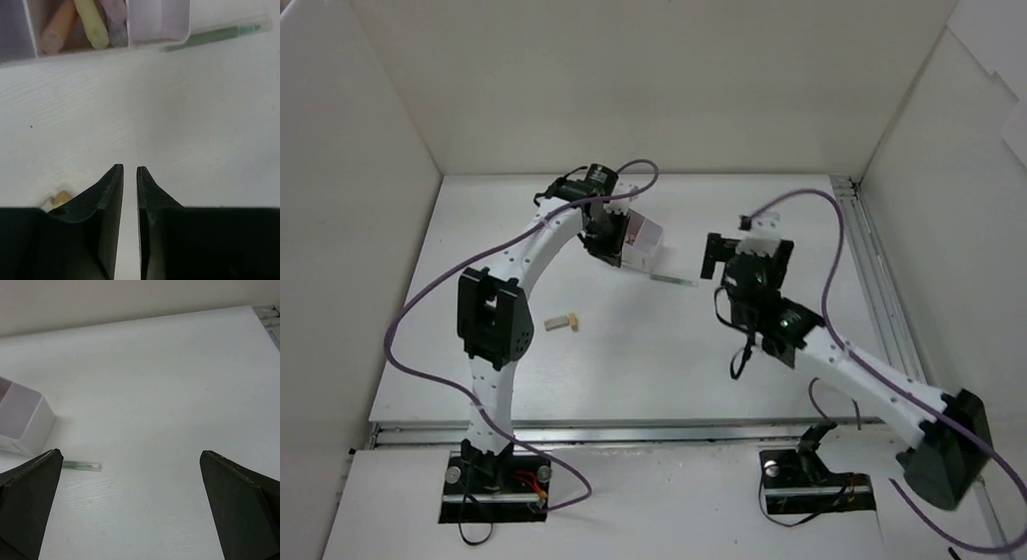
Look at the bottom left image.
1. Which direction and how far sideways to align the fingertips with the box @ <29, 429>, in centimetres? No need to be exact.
Just about 16 cm to the left.
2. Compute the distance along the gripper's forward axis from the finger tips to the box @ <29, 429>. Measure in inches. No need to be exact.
6 in more.
